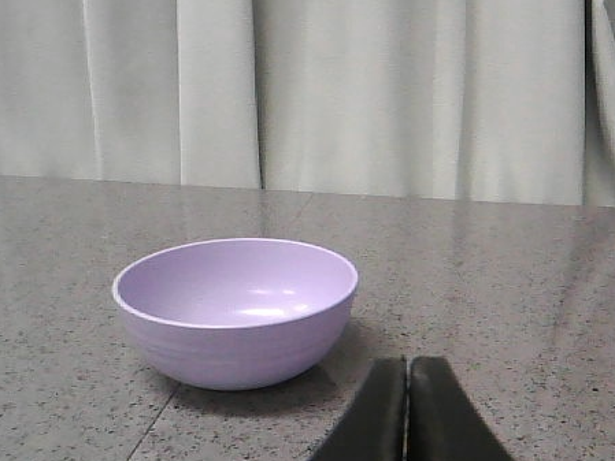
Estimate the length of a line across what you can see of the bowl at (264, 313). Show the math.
Real size ≈ 11.7 cm
Edge pixels: (121, 313), (349, 313)
Size in pixels = 349 − 121 = 228 px
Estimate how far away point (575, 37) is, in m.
0.748
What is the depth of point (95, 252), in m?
0.587
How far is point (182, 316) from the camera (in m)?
0.422
